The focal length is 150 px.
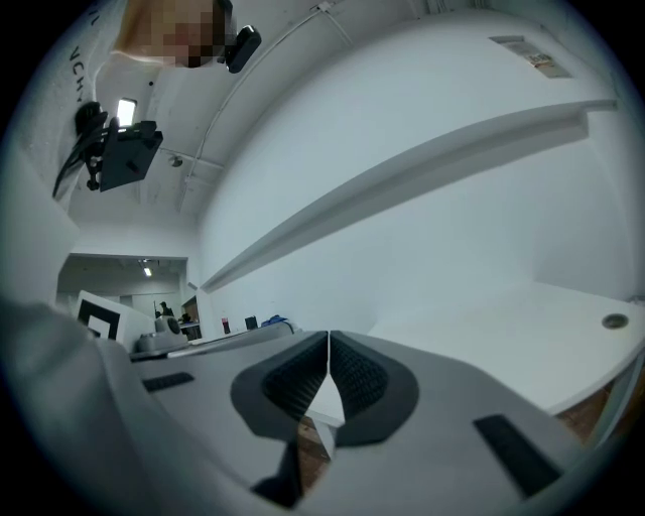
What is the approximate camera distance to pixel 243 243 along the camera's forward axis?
1.311m

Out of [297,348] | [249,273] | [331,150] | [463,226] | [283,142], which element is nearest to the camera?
[297,348]

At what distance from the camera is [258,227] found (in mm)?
1164

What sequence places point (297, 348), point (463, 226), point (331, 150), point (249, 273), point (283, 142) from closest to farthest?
point (297, 348) → point (463, 226) → point (331, 150) → point (283, 142) → point (249, 273)

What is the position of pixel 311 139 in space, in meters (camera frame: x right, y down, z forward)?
(-0.093, -0.780, 0.887)

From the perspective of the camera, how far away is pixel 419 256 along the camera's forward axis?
66.2cm

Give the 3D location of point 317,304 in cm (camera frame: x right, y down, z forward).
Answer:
(-5.2, 33.8, 99.4)

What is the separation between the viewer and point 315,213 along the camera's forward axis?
975mm

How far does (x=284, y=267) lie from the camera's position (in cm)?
119.9

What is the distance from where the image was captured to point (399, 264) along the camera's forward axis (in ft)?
2.350

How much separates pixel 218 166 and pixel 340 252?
2.565m

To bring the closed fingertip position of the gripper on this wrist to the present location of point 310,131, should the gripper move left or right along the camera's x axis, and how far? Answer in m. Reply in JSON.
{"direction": "left", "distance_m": 0.098}

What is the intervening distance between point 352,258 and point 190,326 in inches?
180.80

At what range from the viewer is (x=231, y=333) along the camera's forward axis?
4.313ft

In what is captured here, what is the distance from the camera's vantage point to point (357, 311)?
0.831m

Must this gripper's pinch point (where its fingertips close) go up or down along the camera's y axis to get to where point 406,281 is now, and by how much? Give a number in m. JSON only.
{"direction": "down", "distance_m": 0.080}

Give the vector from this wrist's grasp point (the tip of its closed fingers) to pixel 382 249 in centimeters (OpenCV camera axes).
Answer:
(30.4, -8.0, 66.4)

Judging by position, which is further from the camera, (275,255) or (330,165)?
(275,255)

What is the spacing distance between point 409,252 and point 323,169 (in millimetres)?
652

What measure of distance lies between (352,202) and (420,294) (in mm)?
633

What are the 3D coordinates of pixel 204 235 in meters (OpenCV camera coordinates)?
(-2.253, -0.358, 2.377)

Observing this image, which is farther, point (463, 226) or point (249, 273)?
point (249, 273)

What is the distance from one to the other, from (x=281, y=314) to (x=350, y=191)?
1.073m

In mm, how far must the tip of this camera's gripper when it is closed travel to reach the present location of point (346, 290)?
799

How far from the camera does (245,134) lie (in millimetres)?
1678

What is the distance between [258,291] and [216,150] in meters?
2.214

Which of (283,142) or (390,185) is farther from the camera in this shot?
(283,142)
